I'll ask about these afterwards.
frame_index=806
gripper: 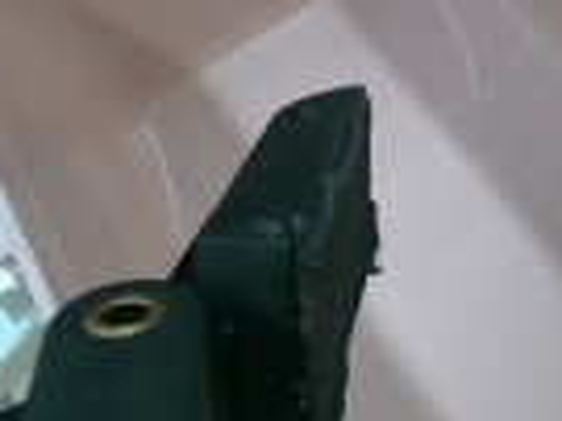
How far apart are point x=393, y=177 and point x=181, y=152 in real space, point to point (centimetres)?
7.7 centimeters

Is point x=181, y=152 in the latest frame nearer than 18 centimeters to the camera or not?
No

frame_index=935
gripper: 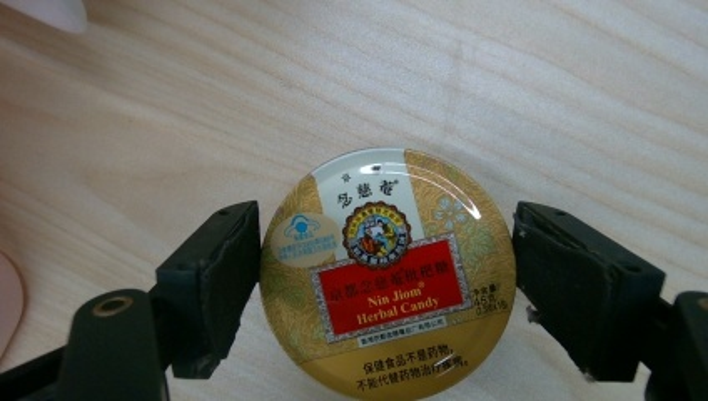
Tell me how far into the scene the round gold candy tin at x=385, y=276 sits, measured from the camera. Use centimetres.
9.8 centimeters

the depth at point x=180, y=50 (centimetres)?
12.2 centimeters

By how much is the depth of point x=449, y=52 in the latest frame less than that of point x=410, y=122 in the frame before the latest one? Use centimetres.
18.9 centimeters

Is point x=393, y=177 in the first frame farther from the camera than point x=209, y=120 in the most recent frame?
Yes

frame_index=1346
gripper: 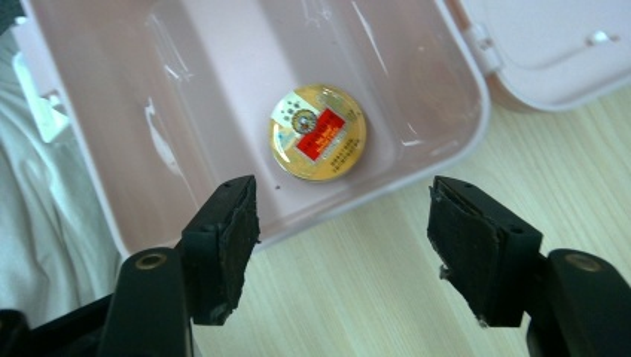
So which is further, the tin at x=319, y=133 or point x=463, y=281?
The tin at x=319, y=133

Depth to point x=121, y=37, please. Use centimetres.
24.9 centimeters

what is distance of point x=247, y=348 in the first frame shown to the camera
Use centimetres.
7.8 centimeters

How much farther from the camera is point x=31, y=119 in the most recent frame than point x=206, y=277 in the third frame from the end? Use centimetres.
22.1 centimeters

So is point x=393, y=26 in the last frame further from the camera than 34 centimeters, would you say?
No

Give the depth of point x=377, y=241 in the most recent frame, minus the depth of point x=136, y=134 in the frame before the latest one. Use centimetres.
12.7 centimeters

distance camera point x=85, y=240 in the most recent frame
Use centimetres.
27.4 centimeters

